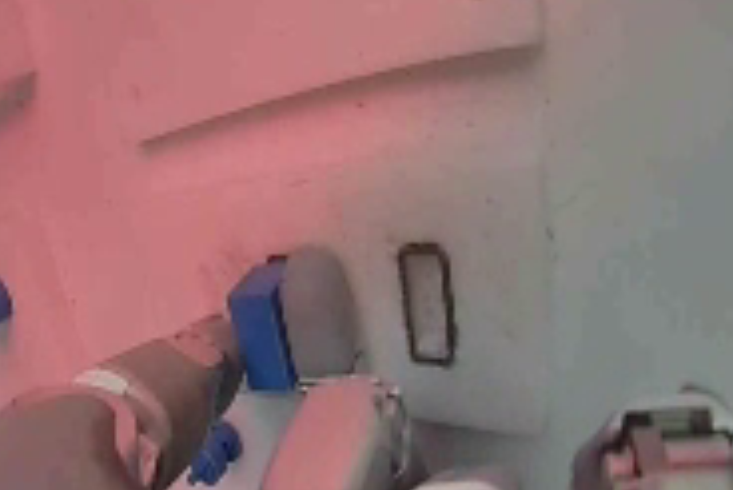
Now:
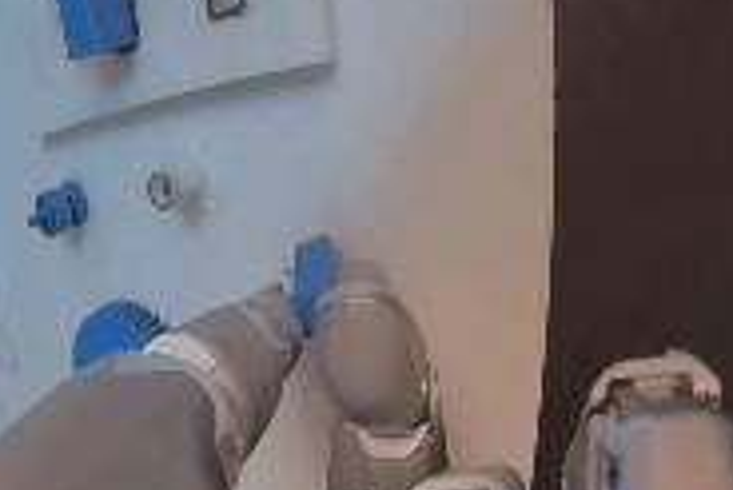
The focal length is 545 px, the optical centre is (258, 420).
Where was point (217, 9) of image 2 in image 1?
[420, 352]
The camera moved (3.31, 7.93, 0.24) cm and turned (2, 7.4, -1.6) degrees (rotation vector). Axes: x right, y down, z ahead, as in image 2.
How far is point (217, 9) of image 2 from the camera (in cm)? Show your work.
Match in image 1: (420, 352)
Lens distortion: too large to triangulate
Estimated depth ≈ 12.8 cm
